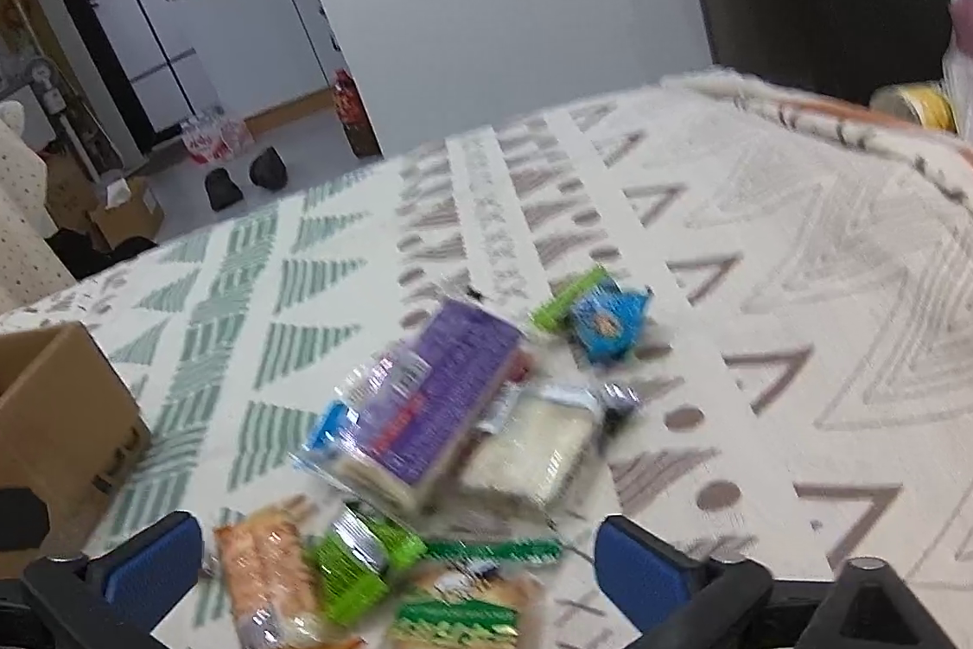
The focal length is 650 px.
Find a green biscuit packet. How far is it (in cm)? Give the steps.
Position in the image: (365, 549)
Edges: (323, 614), (392, 520)
Apparent size = sqrt((392 - 323)**2 + (614 - 520)**2) = 117 px
Actual size ~ 4.6 cm
Depth = focal length * actual size / apparent size = 650 * 4.6 / 117 = 25.6 cm
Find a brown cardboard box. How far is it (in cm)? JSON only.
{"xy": [34, 408], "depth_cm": 31.5}
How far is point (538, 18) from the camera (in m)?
1.323
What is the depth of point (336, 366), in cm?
38.9
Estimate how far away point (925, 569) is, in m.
0.156
